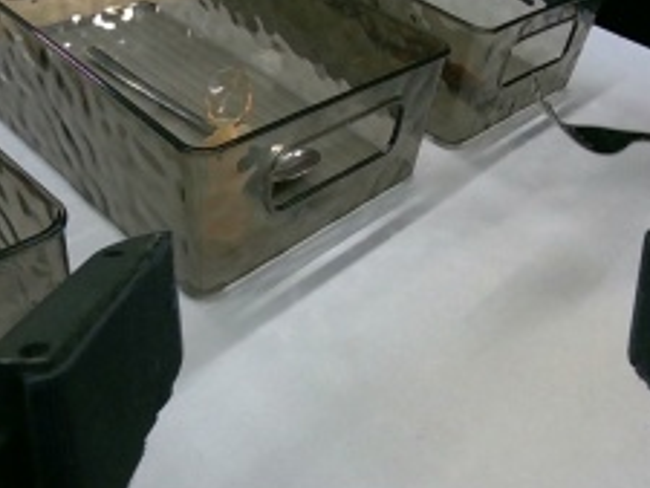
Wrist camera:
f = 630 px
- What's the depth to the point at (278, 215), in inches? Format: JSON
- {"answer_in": 10.5}
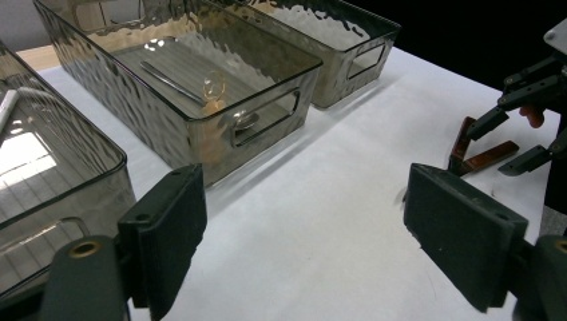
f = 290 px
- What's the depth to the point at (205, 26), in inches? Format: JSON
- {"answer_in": 14.4}
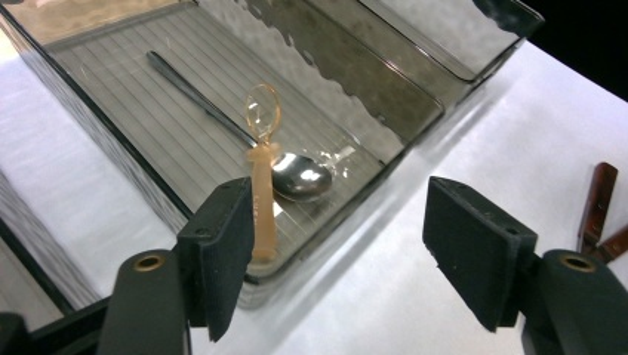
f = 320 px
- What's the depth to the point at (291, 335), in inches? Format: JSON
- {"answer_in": 7.2}
